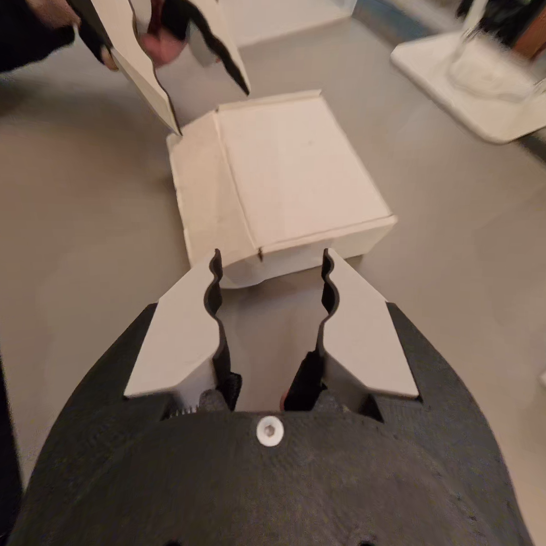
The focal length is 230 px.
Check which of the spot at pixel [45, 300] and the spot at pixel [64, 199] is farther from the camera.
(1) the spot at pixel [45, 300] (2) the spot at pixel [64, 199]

2

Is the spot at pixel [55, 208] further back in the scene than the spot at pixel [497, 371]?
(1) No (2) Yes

2

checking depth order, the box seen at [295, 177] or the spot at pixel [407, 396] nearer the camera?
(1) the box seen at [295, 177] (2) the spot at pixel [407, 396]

2

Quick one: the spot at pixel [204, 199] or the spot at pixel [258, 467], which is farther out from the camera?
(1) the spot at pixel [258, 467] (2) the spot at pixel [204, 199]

2

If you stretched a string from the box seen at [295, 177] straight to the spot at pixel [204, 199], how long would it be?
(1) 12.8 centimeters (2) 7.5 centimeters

2

